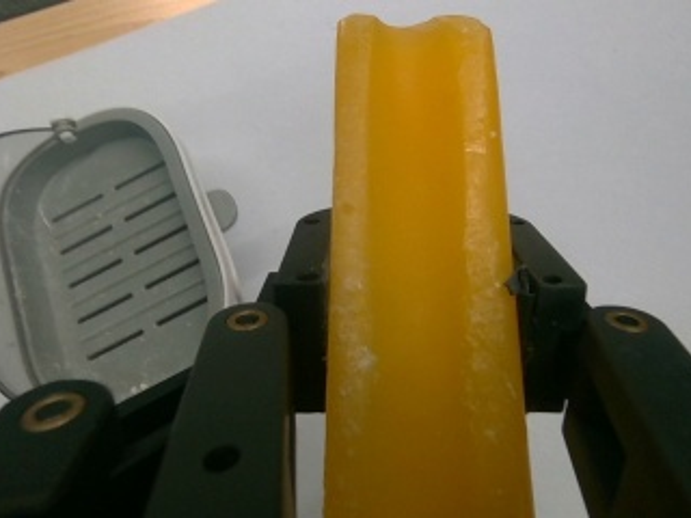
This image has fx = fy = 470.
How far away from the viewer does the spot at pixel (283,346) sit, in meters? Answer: Somewhere near 0.071 m.
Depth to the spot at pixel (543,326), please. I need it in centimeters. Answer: I'd say 7.8 cm.
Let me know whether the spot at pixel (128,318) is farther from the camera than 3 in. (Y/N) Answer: Y
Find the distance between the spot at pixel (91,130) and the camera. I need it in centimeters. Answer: The spot at pixel (91,130) sits about 20.9 cm away.
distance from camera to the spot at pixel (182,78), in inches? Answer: Roughly 10.8 in.
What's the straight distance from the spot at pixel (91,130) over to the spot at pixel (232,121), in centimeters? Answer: Best guess: 7.5 cm.
